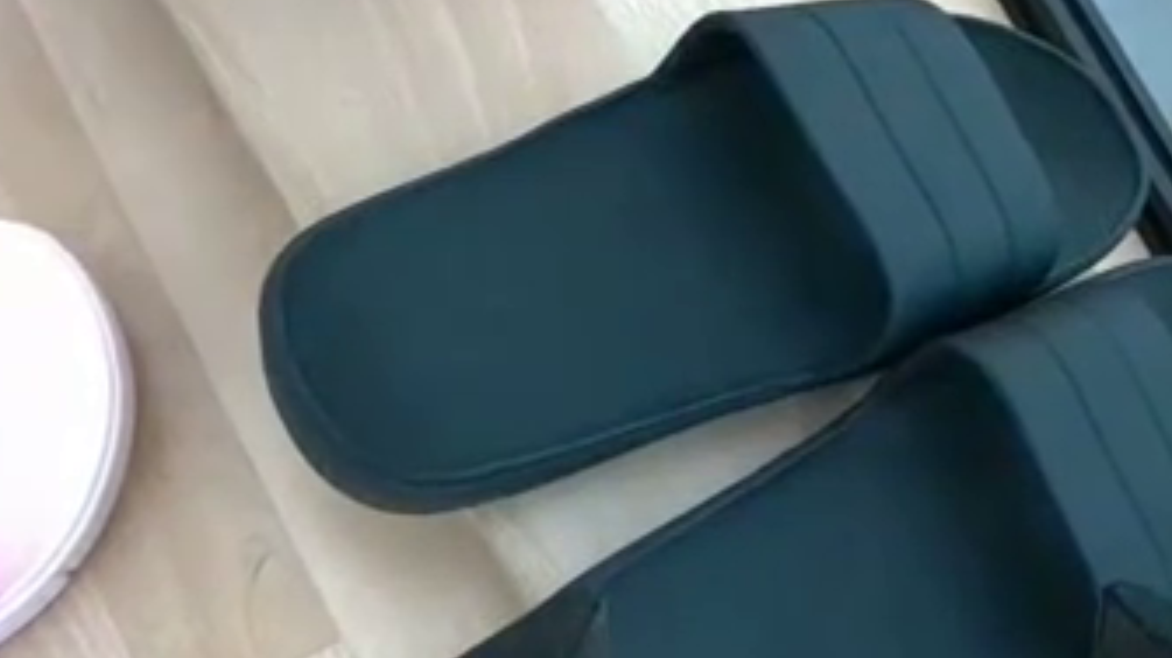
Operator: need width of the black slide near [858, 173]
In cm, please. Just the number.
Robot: 8.7
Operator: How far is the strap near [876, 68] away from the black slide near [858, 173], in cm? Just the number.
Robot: 3.0
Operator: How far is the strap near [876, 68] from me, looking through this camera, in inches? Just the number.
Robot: 10.8
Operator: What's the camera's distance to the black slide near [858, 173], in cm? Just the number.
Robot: 26.5
